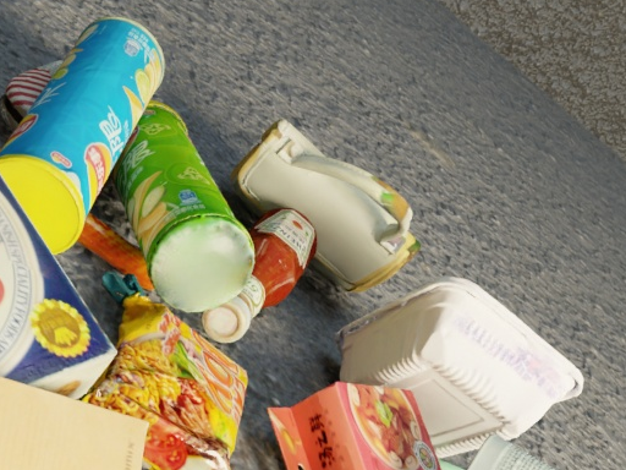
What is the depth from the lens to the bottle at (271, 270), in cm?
87.1
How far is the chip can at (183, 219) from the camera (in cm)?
80.3
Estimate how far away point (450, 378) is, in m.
0.816
